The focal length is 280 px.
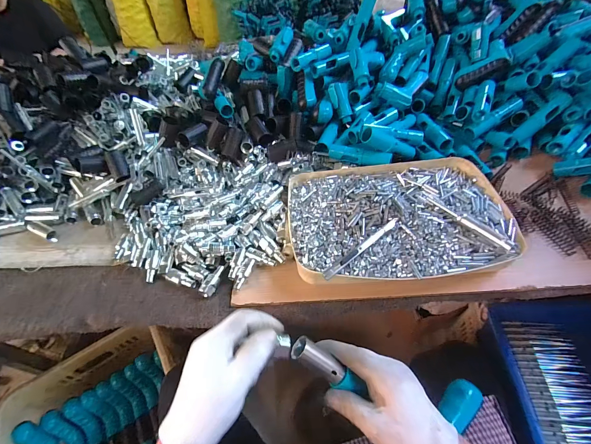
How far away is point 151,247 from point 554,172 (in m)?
0.763

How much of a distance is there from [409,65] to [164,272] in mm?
701

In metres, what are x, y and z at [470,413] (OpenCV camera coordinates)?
(0.235, 0.257, 0.370)

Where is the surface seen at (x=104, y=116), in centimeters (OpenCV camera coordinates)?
(-45.4, -25.0, 65.7)

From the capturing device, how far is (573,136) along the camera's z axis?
0.536m

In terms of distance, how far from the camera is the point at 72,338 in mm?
844

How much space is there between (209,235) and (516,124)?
655 millimetres

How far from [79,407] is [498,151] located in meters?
1.115

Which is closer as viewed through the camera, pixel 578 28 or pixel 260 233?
pixel 260 233

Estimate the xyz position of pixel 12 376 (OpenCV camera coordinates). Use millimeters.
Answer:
(-957, 523, 934)

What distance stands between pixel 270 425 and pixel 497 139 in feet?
2.892

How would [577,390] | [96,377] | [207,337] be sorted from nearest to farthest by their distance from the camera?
[207,337] < [577,390] < [96,377]

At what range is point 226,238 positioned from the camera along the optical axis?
1.529 ft

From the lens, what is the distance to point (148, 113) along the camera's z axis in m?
0.662

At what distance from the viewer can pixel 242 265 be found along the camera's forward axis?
0.439 meters

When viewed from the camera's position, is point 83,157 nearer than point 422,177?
No

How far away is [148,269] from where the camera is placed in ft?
1.498

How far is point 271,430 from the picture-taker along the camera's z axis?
2.449ft

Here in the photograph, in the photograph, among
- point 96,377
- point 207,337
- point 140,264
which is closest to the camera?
point 207,337

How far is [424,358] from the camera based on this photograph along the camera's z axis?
0.634 meters

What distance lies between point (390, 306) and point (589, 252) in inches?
24.06

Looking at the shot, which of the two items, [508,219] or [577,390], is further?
[577,390]

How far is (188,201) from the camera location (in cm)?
53.5
